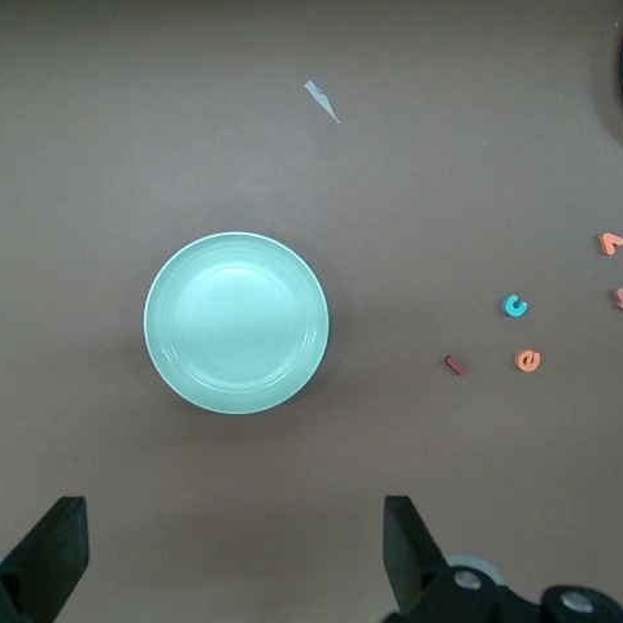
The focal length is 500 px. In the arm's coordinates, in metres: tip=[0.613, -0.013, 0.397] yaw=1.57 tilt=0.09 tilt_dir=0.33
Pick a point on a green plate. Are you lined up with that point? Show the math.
Green plate: at (236, 310)
Going straight down, the gripper lands at: (249, 311)
Error right in the picture ~ -0.013 m
Error up in the picture ~ 0.001 m
Picture right, in the arm's axes = (cos(yaw), sin(yaw)) = (cos(1.57), sin(1.57)) = (0.001, 1.000)
Picture up, in the arm's axes = (-sin(yaw), cos(yaw)) = (-1.000, 0.001)
Move = error right * picture right + error up * picture up = -0.013 * (0.001, 1.000) + 0.001 * (-1.000, 0.001) = (-0.001, -0.013) m
Target = tip + move = (0.613, -0.013) + (-0.001, -0.013) = (0.612, -0.026) m
Length of the move = sqrt((-0.001)**2 + (-0.013)**2) = 0.013 m
Lined up (within 0.02 m)? 0.013 < 0.02, so yes
